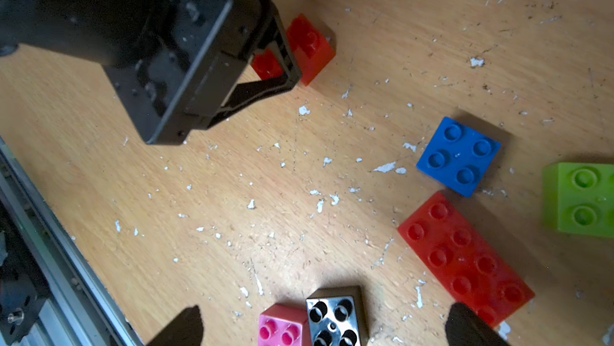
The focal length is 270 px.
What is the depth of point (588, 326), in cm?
13.9
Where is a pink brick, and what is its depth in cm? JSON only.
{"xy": [283, 325], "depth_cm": 17.5}
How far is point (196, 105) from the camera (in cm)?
10.2
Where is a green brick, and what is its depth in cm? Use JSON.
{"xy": [594, 195], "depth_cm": 12.9}
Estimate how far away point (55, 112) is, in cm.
32.3
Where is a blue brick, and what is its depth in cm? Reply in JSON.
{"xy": [457, 156], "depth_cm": 15.0}
